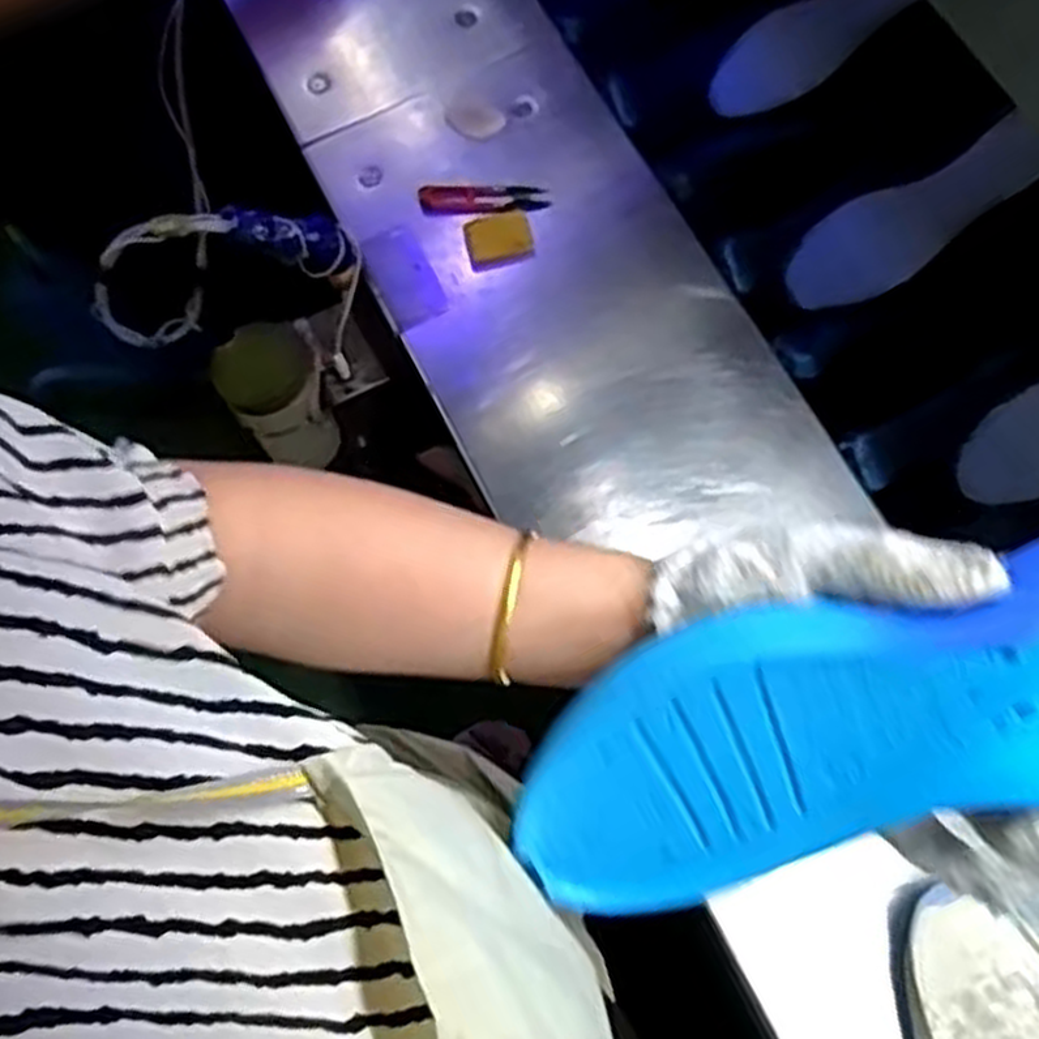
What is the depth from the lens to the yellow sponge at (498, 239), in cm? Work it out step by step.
Opposite edges: (465, 245), (532, 231)
Physical span across the line of sight ≈ 5.3 cm
Span in pixels = √((532 − 465)² + (245 − 231)²) = 68 px
Focal length ≈ 1040 px
Distance from the camera = focal length × physical span ÷ span in pixels = 1040 × 5.3 ÷ 68 = 81.1 cm
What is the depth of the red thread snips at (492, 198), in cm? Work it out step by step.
Opposite edges: (418, 199), (550, 200)
Physical span across the line of sight ≈ 10.4 cm
Span in pixels = √((550 − 418)² + (200 − 199)²) = 132 px
Distance from the camera = focal length × physical span ÷ span in pixels = 1040 × 10.4 ÷ 132 = 81.9 cm
